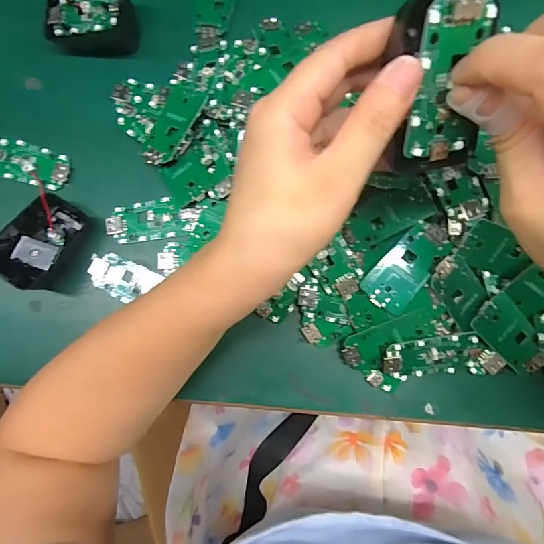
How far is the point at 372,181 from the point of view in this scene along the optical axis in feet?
0.91

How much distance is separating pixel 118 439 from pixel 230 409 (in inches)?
10.18

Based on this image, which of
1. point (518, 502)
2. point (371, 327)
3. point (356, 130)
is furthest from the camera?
point (518, 502)

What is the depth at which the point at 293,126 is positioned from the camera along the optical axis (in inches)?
6.57

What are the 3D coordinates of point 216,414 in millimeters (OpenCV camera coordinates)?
(-67, 169, 471)

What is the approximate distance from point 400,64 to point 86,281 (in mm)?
249

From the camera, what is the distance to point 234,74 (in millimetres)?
300

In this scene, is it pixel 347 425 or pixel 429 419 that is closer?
pixel 429 419

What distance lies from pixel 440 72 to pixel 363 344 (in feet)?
0.57

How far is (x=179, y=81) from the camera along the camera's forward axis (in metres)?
0.31

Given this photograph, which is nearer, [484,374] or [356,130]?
[356,130]

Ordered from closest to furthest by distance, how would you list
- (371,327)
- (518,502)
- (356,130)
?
(356,130) → (371,327) → (518,502)

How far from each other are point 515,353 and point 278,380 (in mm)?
165

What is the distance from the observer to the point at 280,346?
29.9cm

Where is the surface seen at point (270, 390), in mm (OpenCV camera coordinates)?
(-2, 88, 297)

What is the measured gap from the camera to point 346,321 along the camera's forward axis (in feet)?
0.96

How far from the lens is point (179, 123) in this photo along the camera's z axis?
294mm

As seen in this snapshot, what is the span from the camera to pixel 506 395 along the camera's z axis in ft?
0.98

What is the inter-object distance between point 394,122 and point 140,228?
0.667ft

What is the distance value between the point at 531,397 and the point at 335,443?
0.15 meters

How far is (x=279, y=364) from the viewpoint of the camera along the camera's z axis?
11.76 inches

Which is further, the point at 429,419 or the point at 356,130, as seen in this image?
the point at 429,419

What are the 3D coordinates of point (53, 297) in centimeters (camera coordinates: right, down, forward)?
(-16.7, 1.9, 29.1)
